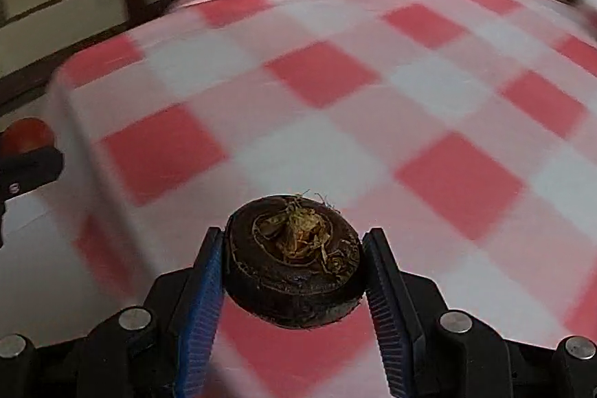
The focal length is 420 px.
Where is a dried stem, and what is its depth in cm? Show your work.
Location: (297, 231)
Endpoints: (278, 212), (328, 264)
Apparent span = sqrt((328 - 278)^2 + (264 - 212)^2) = 72 px
Real span: about 1.8 cm
Depth = focal length * real span / apparent span = 420 * 1.8 / 72 = 10.5 cm
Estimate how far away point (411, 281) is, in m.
0.09
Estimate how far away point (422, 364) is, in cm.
6.8
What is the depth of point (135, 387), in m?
0.06
